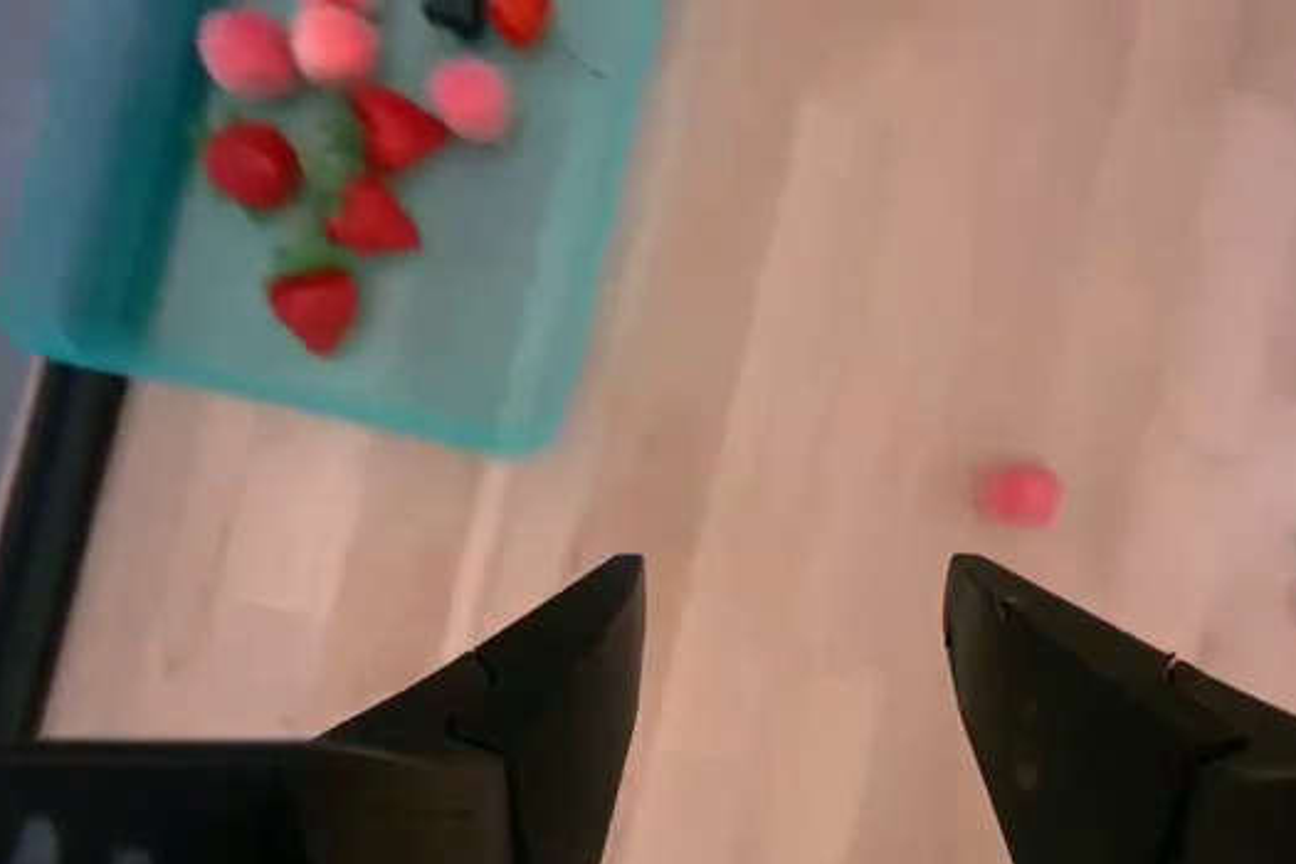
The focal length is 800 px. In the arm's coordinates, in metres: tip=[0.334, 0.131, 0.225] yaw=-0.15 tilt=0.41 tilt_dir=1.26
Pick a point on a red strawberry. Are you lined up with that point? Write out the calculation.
Red strawberry: at (406, 132)
Where the gripper would land: (716, 529)
Gap right in the picture ≈ -0.122 m
Gap up in the picture ≈ 0.157 m
Picture right, in the arm's axes = (cos(yaw), sin(yaw)) = (cos(-0.15), sin(-0.15)) = (0.989, -0.149)
Picture up, in the arm's axes = (-sin(yaw), cos(yaw)) = (0.149, 0.989)
Move = gap right · picture right + gap up · picture up = -0.122 · (0.989, -0.149) + 0.157 · (0.149, 0.989) = (-0.097, 0.173) m
Target = tip + move = (0.334, 0.131) + (-0.097, 0.173) = (0.237, 0.304) m
Distance to move = √((-0.097)² + 0.173²) = 0.198 m
Lined up (within 0.02 m)? 0.198 ≥ 0.02, so no
